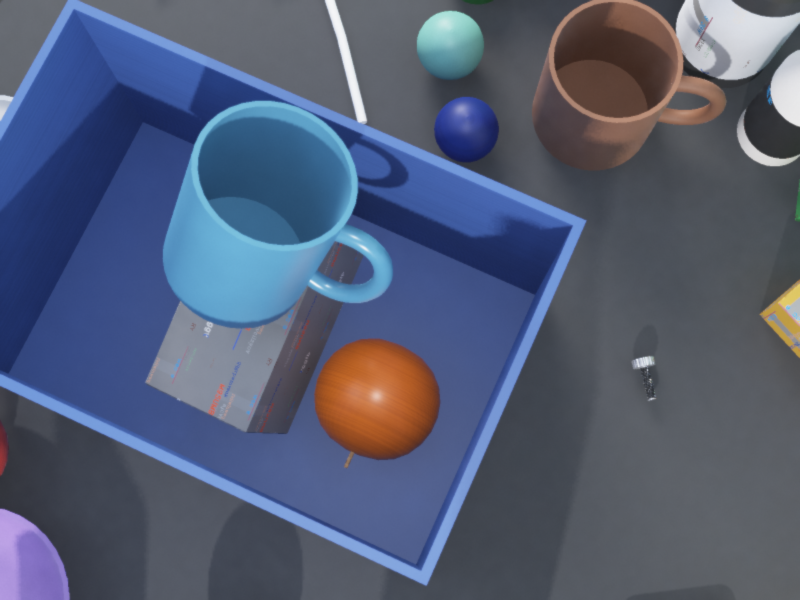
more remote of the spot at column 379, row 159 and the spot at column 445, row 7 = spot at column 445, row 7
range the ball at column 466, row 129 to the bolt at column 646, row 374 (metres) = 0.195
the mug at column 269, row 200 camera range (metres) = 0.644
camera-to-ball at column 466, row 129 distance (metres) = 0.727
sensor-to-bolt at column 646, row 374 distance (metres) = 0.726
